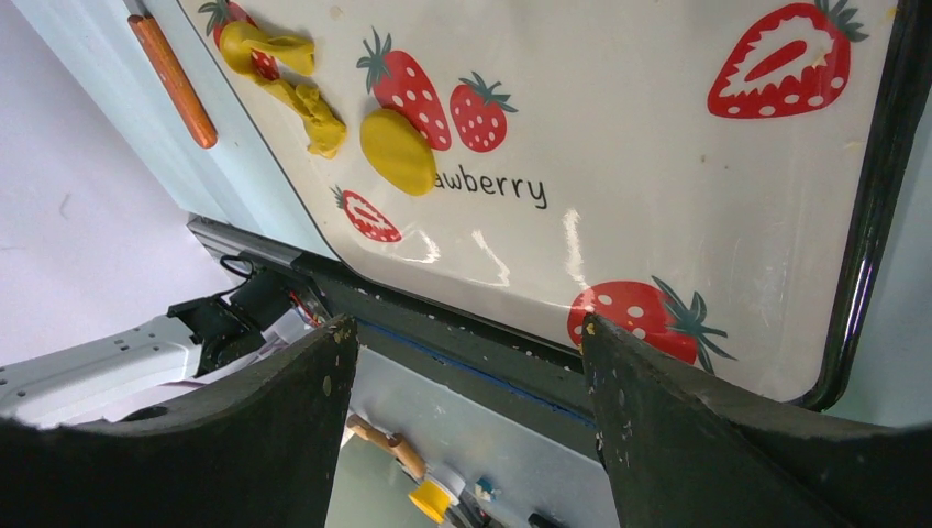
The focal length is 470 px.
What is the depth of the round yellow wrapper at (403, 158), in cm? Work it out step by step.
Physical span ≈ 5.4 cm
Edges: (365, 116), (431, 188)
Span in the image = sqrt((431 - 365)^2 + (188 - 116)^2) = 98 px
Distance = focal length * physical span / span in the image = 470 * 5.4 / 98 = 25.9 cm
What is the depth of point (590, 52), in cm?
16.4
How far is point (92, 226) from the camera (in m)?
0.713
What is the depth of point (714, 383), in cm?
8.9
